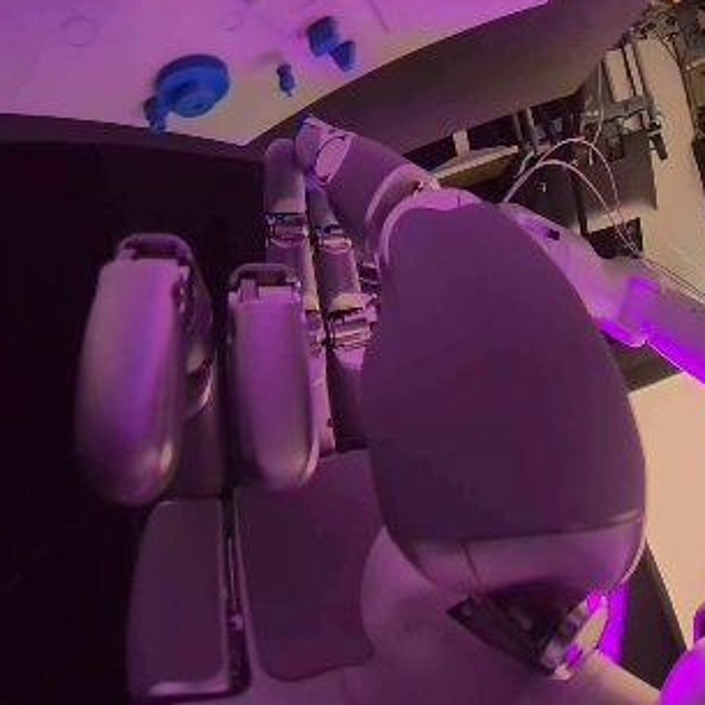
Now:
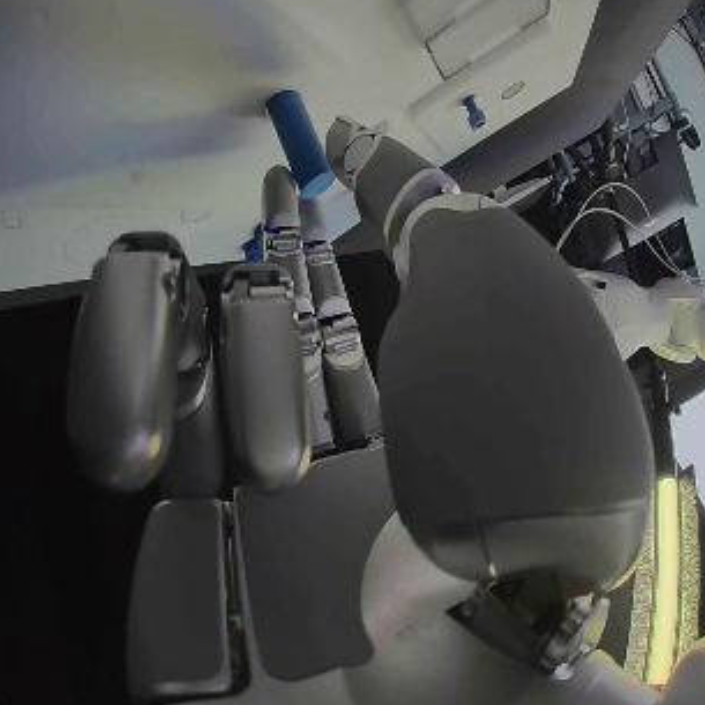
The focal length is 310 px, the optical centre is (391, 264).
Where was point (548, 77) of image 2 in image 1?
out of view
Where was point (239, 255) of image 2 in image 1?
[140, 119]
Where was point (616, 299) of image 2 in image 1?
[568, 253]
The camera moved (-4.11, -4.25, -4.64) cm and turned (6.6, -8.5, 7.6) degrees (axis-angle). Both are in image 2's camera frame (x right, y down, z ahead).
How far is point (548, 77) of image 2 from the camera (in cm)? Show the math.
Match in image 1: out of view, so can't triangulate
Depth by eye ≈ 25.6 cm
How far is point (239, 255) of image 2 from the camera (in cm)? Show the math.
Match in image 1: (140, 119)
Lens distortion: too large to triangulate
Depth by eye ≈ 29.9 cm
